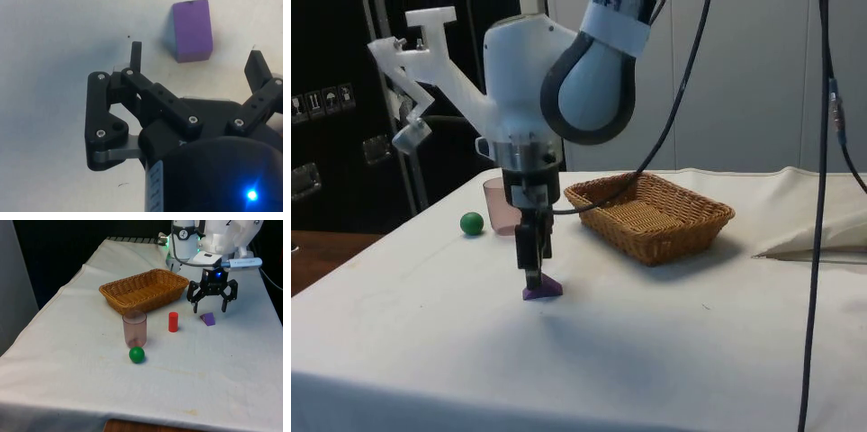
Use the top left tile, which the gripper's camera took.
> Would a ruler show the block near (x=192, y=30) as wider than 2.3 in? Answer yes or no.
no
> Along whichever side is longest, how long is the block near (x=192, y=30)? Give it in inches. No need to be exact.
2 in
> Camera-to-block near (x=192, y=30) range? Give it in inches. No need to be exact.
10 in
